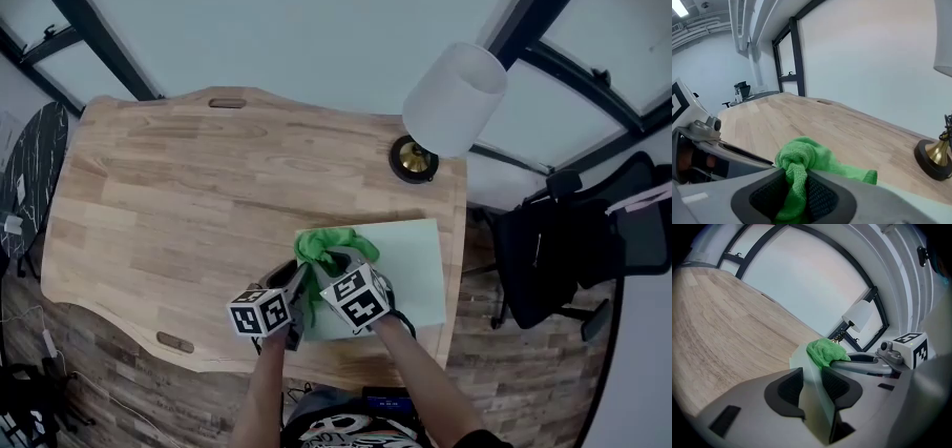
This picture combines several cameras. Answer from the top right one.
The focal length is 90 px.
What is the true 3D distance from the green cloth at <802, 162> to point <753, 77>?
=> 2905 mm.
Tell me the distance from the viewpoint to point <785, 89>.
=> 1983 mm.
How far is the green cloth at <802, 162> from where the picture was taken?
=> 93 mm.
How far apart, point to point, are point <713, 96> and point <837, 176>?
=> 3328 mm.
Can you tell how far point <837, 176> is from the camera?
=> 78 mm.
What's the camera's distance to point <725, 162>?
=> 64 mm.
